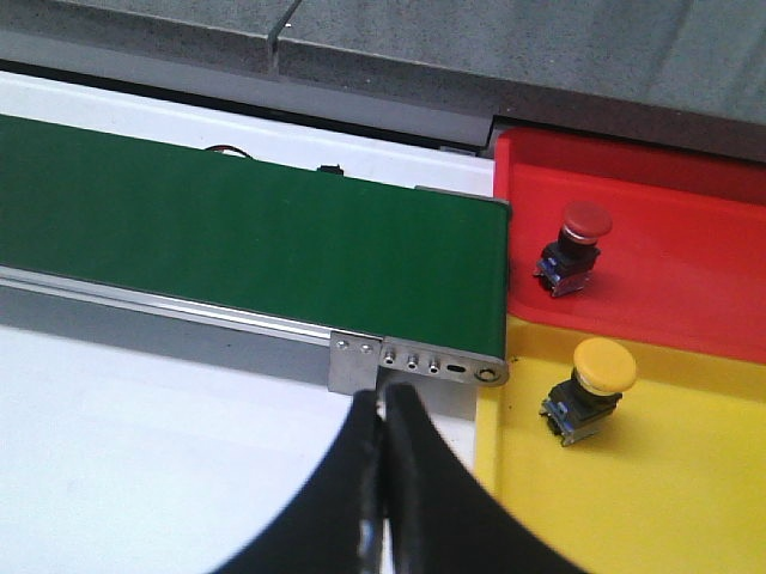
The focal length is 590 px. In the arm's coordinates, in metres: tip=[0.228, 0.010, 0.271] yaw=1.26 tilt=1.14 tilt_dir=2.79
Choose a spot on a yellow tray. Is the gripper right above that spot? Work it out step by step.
Yellow tray: pixel (670, 480)
Spot straight below the gripper: below the picture
Offset right in the picture ≈ 0.201 m
Offset up in the picture ≈ 0.116 m
Picture right, in the arm's axes = (cos(yaw), sin(yaw)) = (cos(1.26), sin(1.26)) = (0.306, 0.952)
Picture up, in the arm's axes = (-sin(yaw), cos(yaw)) = (-0.952, 0.306)
Move = offset right × picture right + offset up × picture up = 0.201 × (0.306, 0.952) + 0.116 × (-0.952, 0.306) = (-0.049, 0.227) m
Goal = tip + move = (0.228, 0.010) + (-0.049, 0.227) = (0.179, 0.237) m
Distance to move = √((-0.049)² + 0.227²) = 0.232 m
Lined up (within 0.02 m)? 0.232 ≥ 0.02, so no
